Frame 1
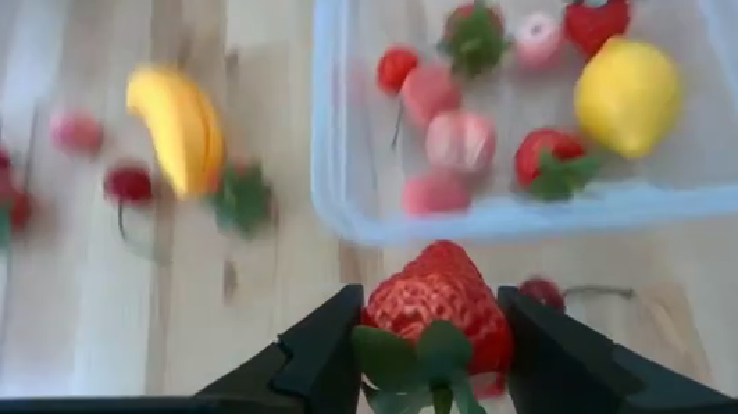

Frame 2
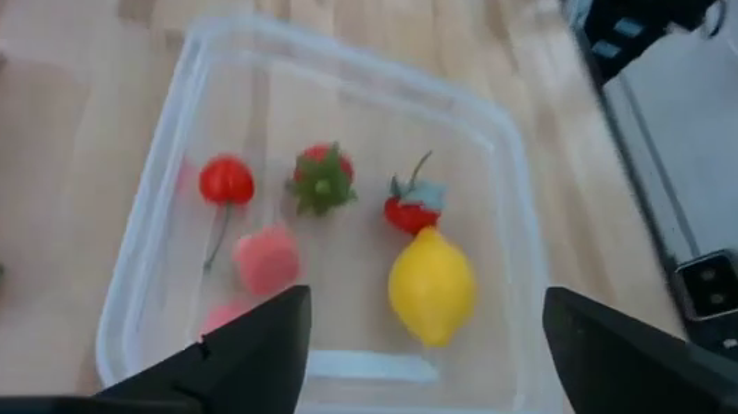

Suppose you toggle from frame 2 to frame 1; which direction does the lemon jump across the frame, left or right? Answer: right
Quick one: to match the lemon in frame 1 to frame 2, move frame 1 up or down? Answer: down
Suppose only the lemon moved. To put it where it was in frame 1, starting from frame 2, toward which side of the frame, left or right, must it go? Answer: right
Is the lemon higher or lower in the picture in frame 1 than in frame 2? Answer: higher
